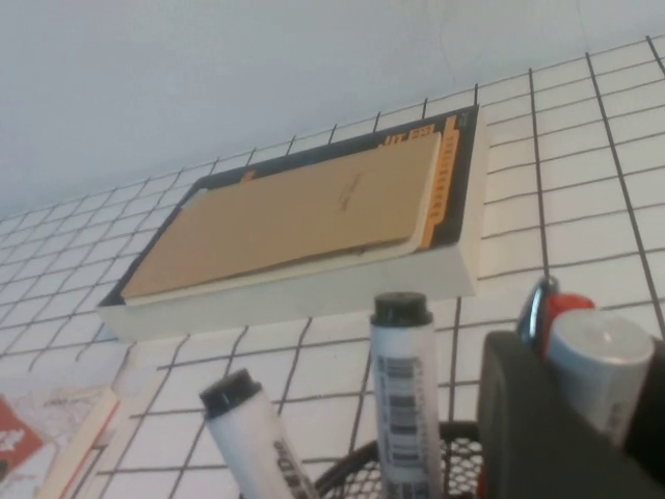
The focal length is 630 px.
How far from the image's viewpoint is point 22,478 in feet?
1.15

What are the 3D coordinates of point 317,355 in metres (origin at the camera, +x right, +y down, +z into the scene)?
(-0.004, 0.058, 0.368)

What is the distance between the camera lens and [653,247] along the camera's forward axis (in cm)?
33.2

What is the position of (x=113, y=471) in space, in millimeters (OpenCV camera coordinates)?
(-118, 121, 355)

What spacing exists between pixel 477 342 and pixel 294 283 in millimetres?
116

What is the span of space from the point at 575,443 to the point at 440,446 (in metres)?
0.08

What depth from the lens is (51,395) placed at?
0.41 metres

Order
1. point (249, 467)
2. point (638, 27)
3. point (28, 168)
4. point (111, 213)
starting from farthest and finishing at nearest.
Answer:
1. point (28, 168)
2. point (111, 213)
3. point (638, 27)
4. point (249, 467)

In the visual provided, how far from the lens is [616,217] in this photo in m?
0.36

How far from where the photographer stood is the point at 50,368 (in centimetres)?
47.6

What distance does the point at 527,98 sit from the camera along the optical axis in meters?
0.53

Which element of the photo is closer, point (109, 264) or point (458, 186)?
point (458, 186)

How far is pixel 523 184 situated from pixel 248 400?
334mm

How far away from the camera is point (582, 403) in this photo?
0.11m

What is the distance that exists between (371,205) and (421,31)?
25.8 cm

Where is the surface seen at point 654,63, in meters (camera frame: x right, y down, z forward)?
(0.257, -0.151, 0.493)

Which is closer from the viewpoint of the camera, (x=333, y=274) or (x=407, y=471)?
(x=407, y=471)

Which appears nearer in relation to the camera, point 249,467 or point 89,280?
point 249,467

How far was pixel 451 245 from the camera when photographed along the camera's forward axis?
0.34m

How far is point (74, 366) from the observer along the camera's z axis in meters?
0.46

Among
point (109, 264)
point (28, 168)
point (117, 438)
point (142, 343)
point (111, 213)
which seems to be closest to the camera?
point (117, 438)

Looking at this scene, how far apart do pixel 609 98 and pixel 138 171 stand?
517 mm

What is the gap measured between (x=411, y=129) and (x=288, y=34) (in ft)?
0.63
